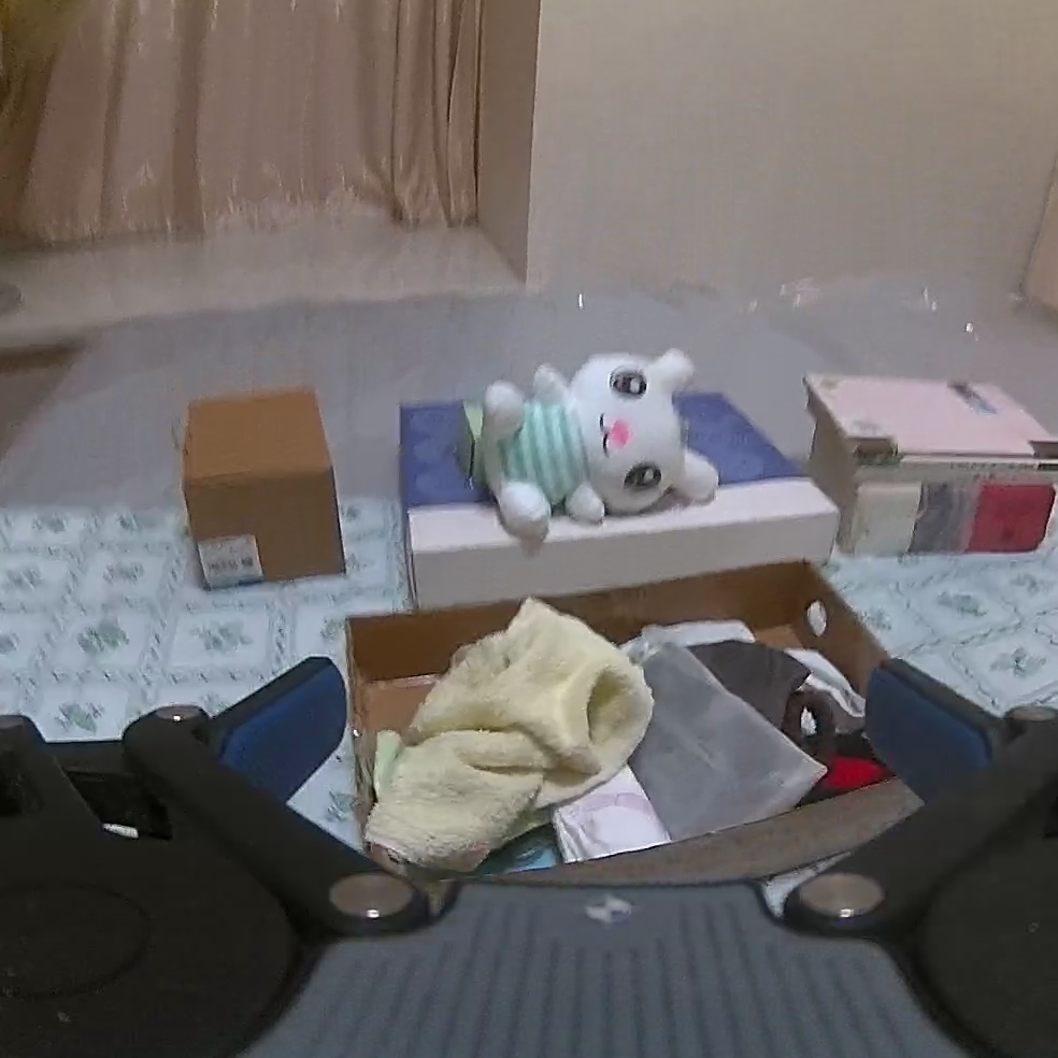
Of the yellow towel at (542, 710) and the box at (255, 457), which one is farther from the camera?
the box
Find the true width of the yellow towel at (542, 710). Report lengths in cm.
9.3 cm
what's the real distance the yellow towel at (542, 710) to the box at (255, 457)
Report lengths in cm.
33.7 cm
